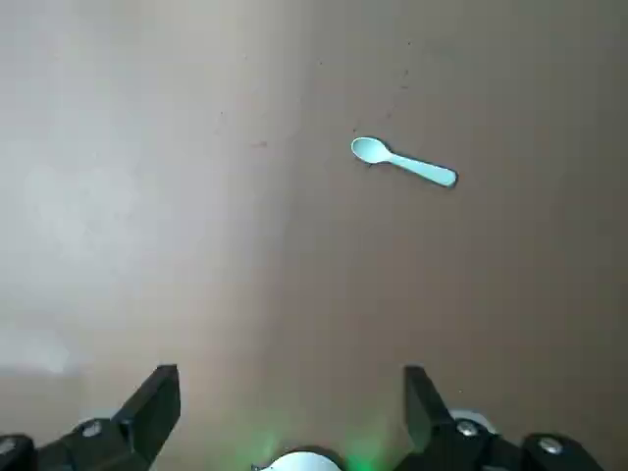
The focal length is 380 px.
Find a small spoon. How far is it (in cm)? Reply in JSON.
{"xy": [369, 149], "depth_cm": 53.6}
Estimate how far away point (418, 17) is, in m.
0.498
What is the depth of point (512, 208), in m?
0.551
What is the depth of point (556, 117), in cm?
52.0
